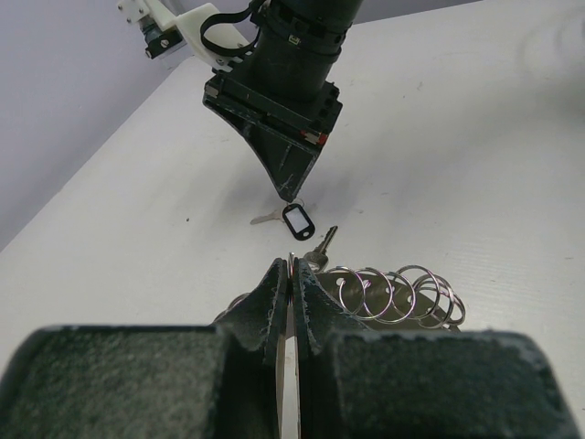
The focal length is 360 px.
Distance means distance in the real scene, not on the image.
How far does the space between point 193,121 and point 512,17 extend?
0.465 meters

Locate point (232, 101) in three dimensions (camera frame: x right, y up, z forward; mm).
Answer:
(-44, 88, 259)

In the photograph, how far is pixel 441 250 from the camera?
282 mm

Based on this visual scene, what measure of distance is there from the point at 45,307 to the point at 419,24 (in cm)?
61.9

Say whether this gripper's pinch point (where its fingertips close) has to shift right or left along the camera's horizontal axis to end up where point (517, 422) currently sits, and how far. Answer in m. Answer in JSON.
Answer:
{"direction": "right", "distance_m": 0.019}

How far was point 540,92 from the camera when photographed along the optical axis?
352 millimetres

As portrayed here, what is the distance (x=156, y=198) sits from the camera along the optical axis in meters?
0.466

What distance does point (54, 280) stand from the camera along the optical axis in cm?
43.0

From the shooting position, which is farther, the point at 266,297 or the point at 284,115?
the point at 284,115

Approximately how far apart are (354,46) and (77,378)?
0.601 meters

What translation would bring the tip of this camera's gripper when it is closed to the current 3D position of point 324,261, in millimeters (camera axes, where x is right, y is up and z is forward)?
(27, -15, 163)

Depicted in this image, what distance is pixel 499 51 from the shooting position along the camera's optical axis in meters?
0.416

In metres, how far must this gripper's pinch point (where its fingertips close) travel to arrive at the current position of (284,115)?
0.145

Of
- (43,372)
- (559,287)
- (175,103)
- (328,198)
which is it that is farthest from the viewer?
(175,103)

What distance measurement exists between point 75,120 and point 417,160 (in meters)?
0.576

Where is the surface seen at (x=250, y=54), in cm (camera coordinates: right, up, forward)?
(-3.1, 12.3, 26.0)

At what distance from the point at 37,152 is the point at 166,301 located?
1.341ft

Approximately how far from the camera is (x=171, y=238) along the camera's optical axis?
404 mm

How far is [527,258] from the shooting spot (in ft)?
0.835

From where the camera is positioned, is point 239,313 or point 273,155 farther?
point 273,155

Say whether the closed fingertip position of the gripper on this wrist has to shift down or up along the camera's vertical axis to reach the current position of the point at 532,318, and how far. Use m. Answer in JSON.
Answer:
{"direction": "down", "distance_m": 0.044}

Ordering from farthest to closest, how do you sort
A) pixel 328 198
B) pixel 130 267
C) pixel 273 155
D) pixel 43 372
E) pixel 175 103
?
1. pixel 175 103
2. pixel 130 267
3. pixel 328 198
4. pixel 273 155
5. pixel 43 372

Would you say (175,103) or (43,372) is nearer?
(43,372)

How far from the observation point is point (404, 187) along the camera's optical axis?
335 mm

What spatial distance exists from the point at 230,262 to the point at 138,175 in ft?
0.858

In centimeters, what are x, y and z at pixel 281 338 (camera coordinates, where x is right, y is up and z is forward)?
(-0.2, -2.4, 7.4)

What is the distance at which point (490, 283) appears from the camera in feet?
0.826
